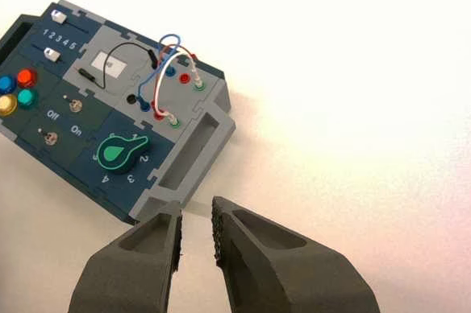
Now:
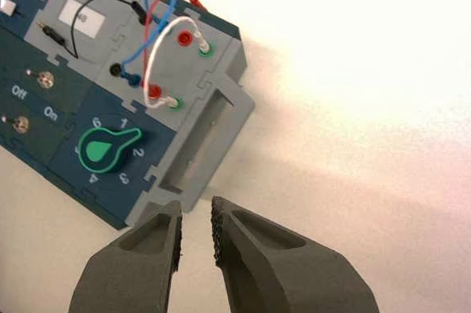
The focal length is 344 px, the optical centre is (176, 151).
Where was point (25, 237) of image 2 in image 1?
[32, 250]
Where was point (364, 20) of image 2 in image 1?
[319, 78]
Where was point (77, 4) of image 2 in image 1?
[106, 55]
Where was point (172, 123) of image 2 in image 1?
[172, 137]
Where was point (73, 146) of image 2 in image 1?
[92, 154]
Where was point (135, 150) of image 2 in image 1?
[142, 157]
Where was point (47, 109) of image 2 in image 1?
[74, 127]
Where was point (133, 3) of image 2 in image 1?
[148, 52]
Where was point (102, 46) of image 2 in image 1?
[122, 83]
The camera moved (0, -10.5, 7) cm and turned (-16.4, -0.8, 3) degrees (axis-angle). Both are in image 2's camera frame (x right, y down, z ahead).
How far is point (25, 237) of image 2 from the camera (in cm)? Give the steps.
Match in image 1: (32, 250)
Lens distortion: small
With the camera's turn undone = (32, 250) rotated by (16.4, 0.8, -3) degrees = (46, 156)
Shift in y = 156 - 237 = -81 px
Pixels from centre = 156 - 151 = 5 px
Depth = (focal length * move down - pixels from centre * move ahead) / shift = (344 * (-10.5) - 5 * 7) / (-81) = (-3612 - 35) / (-81) = -3647 / (-81) = 45.0 cm
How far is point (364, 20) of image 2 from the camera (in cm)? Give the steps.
Match in image 1: (319, 78)
Lens distortion: small
With the camera's turn undone = (319, 78) rotated by (16.4, 0.8, -3) degrees = (334, -45)
Shift in y = -45 - 20 = -65 px
Pixels from centre = -45 - 151 = -196 px
Depth = (focal length * move down - pixels from centre * move ahead) / shift = (344 * (-10.5) - (-196) * 7) / (-65) = (-3612 - (-1372)) / (-65) = -2240 / (-65) = 34.5 cm
